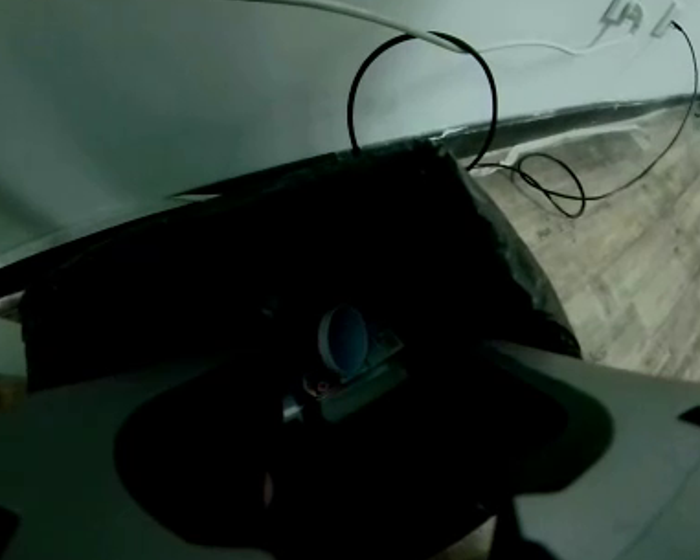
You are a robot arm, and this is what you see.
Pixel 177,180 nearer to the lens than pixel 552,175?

Yes

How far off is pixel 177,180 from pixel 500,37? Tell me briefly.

Pixel 500,37 and pixel 177,180 sit about 45.3 cm from each other.

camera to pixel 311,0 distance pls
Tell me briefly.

In camera coordinates, pixel 311,0 has a depth of 11.0 cm.

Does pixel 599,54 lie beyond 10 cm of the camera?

Yes

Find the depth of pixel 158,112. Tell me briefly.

The depth of pixel 158,112 is 21.2 cm.

